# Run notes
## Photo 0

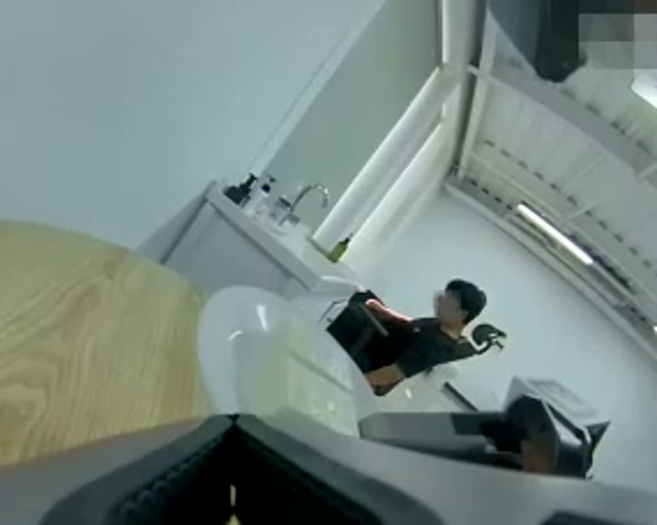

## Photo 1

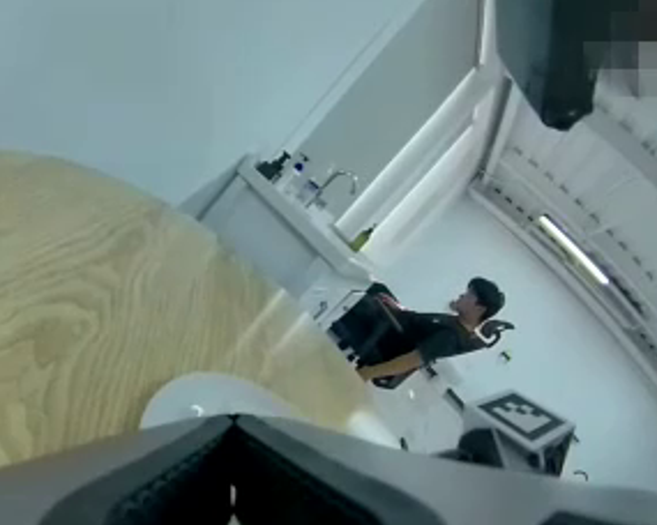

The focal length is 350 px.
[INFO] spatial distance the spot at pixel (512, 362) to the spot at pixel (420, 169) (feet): 9.6
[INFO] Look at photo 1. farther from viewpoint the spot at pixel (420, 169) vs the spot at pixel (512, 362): spot at pixel (512, 362)
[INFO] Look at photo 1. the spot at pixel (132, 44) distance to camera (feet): 1.7
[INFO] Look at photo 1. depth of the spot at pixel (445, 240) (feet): 13.9
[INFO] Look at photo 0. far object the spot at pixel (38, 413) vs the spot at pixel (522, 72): spot at pixel (522, 72)
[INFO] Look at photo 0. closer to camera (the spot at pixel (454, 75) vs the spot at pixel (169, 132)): spot at pixel (169, 132)
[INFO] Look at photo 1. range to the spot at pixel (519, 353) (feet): 13.5
